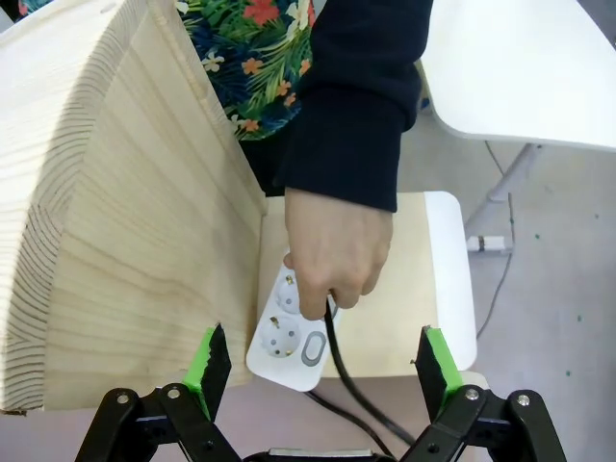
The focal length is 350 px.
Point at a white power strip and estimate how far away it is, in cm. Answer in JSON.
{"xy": [287, 355], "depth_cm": 29.5}
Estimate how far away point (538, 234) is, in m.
1.27
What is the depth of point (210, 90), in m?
0.23
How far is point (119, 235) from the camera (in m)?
0.13
